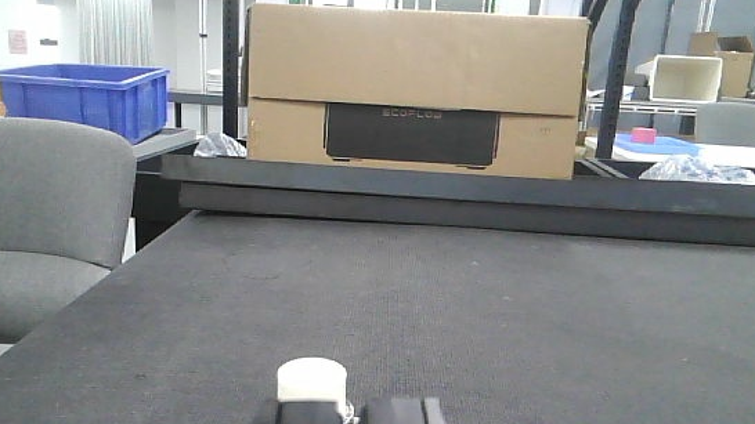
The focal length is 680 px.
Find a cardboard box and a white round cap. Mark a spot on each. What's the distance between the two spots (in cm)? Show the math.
Cardboard box: pixel (416, 87), depth ≈ 90.5 cm
White round cap: pixel (314, 379), depth ≈ 30.8 cm
Difference across the image ≈ 29.6 cm
Depth difference = 90.5 - 30.8 = 59.7 cm
Straight-line distance = √(difference across the image² + depth difference²) = √(29.6² + 59.7²) = 66.6 cm
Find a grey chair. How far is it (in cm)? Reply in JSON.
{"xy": [51, 218], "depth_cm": 114.4}
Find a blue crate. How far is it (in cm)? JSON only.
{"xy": [85, 94], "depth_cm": 140.4}
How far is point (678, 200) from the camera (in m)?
0.918
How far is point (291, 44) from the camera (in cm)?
89.8
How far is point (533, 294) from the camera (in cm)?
69.2
